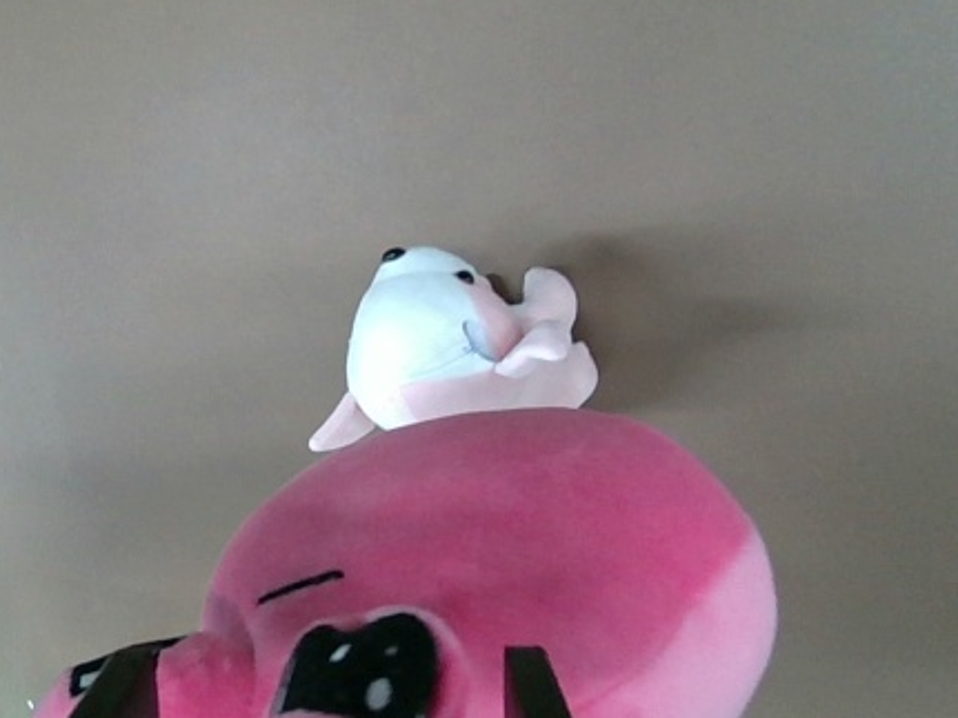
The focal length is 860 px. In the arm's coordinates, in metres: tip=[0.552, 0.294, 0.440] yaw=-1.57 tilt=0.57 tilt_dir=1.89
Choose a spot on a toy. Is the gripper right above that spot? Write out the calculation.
Toy: at (581, 567)
Going straight down, the gripper lands at: (739, 286)
Gap right in the picture ≈ 0.036 m (measured in the arm's xy plane; from this camera angle, the point appears left of the landing spot)
Gap up in the picture ≈ 0.016 m (measured in the arm's xy plane; from this camera angle, the point appears below the landing spot)
Picture right, in the arm's axes = (cos(yaw), sin(yaw)) = (cos(-1.57), sin(-1.57)) = (0.001, -1.000)
Picture up, in the arm's axes = (-sin(yaw), cos(yaw)) = (1.000, 0.001)
Move = gap right × picture right + gap up × picture up = 0.036 × (0.001, -1.000) + 0.016 × (1.000, 0.001) = (0.016, -0.036) m
New position = tip + move = (0.552, 0.294) + (0.016, -0.036) = (0.568, 0.258) m
Length of the move = √(0.016² + (-0.036)²) = 0.039 m
Lined up (within 0.02 m)? 0.039 ≥ 0.02, so no
